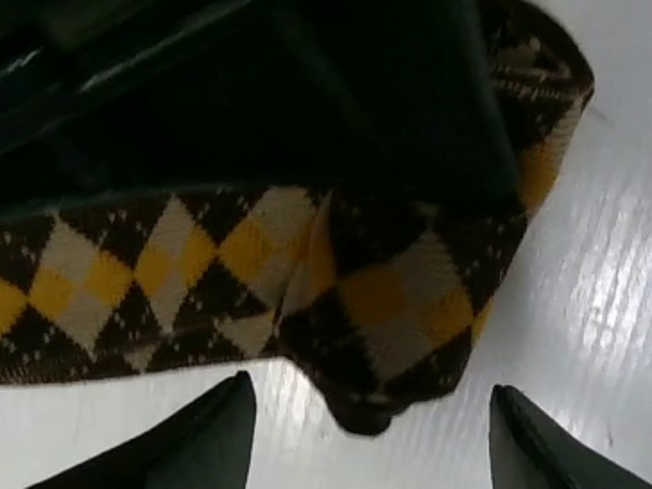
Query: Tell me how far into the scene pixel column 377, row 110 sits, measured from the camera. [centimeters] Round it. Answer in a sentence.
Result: From the lens, pixel column 377, row 110 is about 12 cm away.
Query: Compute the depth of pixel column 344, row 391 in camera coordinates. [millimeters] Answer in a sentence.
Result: Pixel column 344, row 391 is at a depth of 154 mm.
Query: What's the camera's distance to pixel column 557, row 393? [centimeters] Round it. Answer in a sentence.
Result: Pixel column 557, row 393 appears at a camera distance of 18 cm.
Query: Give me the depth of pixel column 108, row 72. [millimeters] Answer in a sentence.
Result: Pixel column 108, row 72 appears at a camera distance of 95 mm.
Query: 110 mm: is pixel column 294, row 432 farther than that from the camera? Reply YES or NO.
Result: YES.
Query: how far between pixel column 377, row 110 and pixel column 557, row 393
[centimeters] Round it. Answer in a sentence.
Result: Between pixel column 377, row 110 and pixel column 557, row 393, the distance is 10 cm.
